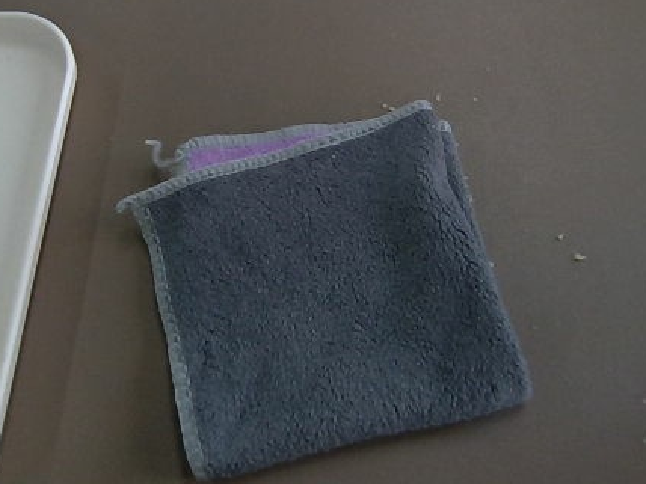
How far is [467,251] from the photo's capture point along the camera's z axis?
255 mm

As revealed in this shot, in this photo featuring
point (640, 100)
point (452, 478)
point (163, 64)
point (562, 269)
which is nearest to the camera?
point (452, 478)

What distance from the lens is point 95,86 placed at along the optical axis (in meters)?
0.31

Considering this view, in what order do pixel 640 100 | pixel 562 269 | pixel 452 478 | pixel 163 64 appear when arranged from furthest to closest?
pixel 163 64
pixel 640 100
pixel 562 269
pixel 452 478

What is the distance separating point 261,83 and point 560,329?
0.526 feet

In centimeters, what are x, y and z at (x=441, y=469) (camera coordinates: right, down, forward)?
(4.1, 7.9, 24.8)

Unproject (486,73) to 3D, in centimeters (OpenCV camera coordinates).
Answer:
(7.1, -7.3, 29.9)

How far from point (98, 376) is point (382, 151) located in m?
0.14

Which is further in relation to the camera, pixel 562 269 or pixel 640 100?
pixel 640 100

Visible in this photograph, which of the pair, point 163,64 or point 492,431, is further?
point 163,64

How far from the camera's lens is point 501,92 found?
296 mm

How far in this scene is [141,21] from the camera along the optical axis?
322 mm

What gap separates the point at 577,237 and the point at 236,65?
0.534ft

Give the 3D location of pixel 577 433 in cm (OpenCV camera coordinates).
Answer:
(8.8, 6.6, 24.9)

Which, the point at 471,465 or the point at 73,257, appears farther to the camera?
the point at 73,257

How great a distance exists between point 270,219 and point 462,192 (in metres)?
0.08

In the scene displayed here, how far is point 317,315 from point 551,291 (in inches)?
3.50

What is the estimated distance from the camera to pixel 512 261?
271 millimetres

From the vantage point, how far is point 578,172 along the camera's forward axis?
0.922ft

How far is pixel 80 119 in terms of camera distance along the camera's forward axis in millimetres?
306

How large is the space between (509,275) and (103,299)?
15.9cm

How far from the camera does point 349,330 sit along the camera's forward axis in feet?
0.84

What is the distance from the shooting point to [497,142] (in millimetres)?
288
